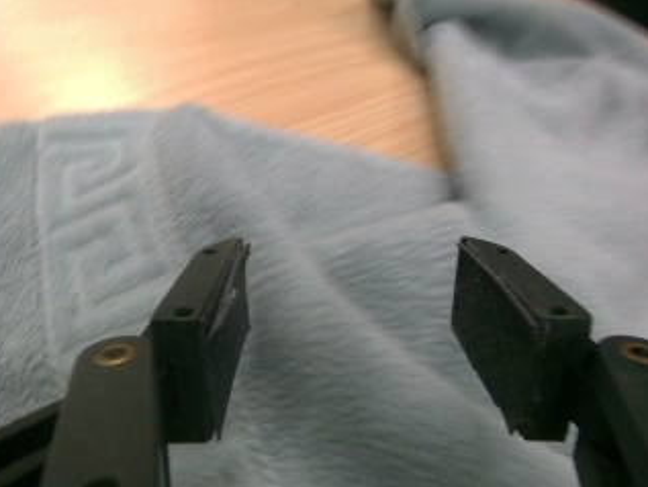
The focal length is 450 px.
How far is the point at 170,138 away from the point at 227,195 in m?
0.04

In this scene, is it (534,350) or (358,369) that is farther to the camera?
(358,369)

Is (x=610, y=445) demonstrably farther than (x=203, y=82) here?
No

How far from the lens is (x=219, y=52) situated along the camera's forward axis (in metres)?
0.25

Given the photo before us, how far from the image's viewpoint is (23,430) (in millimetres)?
60

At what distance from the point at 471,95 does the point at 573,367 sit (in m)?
0.23

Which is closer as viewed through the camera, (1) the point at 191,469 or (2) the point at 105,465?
(2) the point at 105,465

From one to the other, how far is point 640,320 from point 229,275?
0.20m

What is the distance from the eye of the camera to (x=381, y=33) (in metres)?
0.32

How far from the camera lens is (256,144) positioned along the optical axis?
207 mm

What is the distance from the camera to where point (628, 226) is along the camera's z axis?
0.809 feet

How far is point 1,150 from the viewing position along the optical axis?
0.17 metres

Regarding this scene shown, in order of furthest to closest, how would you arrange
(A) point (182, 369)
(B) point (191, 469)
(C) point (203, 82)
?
(C) point (203, 82), (B) point (191, 469), (A) point (182, 369)

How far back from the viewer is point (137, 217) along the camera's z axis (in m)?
0.17

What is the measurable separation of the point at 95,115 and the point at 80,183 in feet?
0.13

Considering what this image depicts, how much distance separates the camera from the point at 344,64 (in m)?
0.28

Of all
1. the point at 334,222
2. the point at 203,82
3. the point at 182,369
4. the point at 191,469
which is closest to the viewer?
the point at 182,369

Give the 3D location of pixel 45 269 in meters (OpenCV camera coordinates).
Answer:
(-0.091, 0.008, 0.142)

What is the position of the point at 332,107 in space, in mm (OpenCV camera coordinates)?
(4, -75, 246)

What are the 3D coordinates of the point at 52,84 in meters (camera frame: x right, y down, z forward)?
(-0.125, -0.073, 0.199)

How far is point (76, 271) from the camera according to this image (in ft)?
0.47

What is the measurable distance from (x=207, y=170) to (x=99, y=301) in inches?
2.86

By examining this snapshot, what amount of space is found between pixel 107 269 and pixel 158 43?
0.15m
